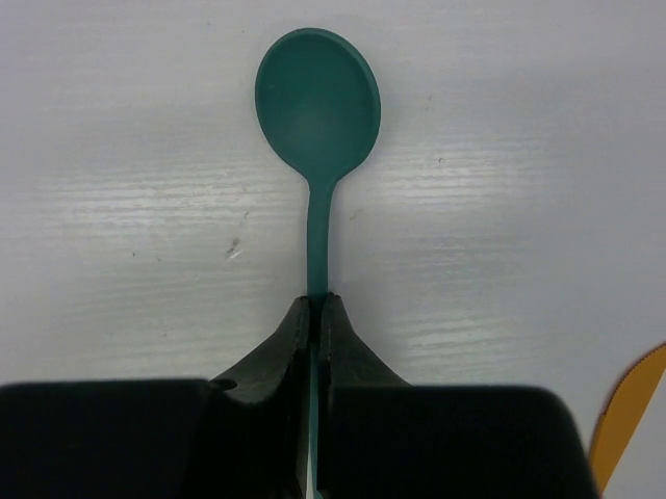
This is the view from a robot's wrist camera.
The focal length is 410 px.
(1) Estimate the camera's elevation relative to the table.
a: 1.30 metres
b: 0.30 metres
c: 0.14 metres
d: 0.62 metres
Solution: c
